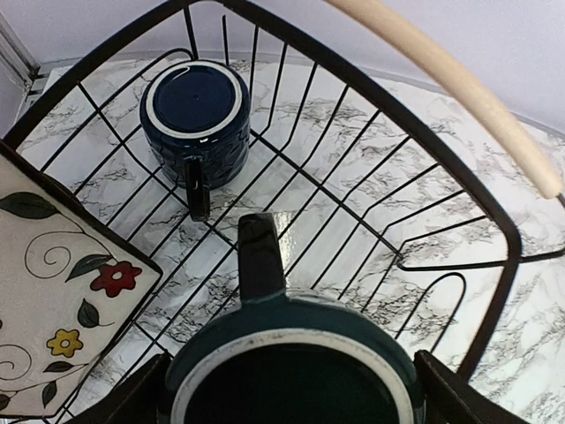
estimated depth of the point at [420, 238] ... 0.320 m
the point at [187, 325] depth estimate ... 0.261 m
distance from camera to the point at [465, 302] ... 0.313 m
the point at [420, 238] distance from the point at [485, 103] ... 0.215 m
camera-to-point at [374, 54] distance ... 0.342 m
